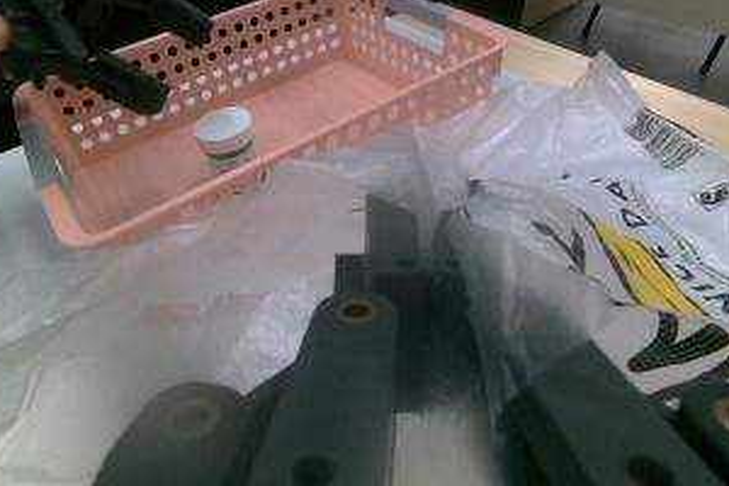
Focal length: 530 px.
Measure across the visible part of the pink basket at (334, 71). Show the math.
Physical size ≈ 29.9 cm
Edges: (36, 178), (473, 17)
Size in pixels = √((473 - 36)² + (178 - 17)²) = 466 px
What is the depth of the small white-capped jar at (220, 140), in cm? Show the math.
Physical size ≈ 3.5 cm
Edges: (203, 149), (252, 126)
Size in pixels = √((252 - 203)² + (149 - 126)²) = 54 px
Depth = focal length · physical size / size in pixels = 530 · 3.5 / 54 = 34.4 cm
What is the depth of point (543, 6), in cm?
200.7
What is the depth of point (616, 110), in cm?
30.6
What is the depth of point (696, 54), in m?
1.704
